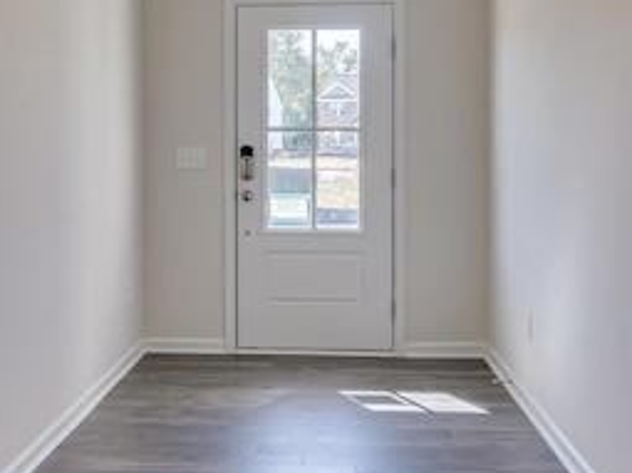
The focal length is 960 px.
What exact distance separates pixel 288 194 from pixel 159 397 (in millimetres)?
1582

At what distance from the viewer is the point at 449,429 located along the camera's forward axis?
408 cm

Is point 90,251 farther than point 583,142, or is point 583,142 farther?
point 90,251

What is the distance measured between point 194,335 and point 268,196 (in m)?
0.92

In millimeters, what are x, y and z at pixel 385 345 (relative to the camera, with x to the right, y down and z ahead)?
(380, 615, 5655)

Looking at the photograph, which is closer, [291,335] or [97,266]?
[97,266]

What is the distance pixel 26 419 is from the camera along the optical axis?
3344 millimetres

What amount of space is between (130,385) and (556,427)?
2.02 metres

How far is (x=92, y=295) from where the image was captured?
436 cm

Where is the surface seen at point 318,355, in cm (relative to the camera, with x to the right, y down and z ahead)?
(0, 67, 560)

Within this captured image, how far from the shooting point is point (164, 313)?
5.62m

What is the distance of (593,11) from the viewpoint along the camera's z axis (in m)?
3.24

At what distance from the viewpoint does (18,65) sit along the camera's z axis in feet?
10.4

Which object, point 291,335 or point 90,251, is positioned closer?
point 90,251

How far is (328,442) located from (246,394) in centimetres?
83

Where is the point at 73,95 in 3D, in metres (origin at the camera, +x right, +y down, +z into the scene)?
(-1.02, -0.59, 3.92)

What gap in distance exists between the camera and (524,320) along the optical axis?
456 centimetres

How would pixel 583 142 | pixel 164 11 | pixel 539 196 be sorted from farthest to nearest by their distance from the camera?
pixel 164 11 → pixel 539 196 → pixel 583 142

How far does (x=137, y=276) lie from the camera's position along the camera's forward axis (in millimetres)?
5403

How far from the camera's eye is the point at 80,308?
4121 millimetres

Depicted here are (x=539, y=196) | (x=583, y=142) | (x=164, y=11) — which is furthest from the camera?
(x=164, y=11)

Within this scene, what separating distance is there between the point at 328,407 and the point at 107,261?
127 cm

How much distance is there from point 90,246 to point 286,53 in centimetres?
186
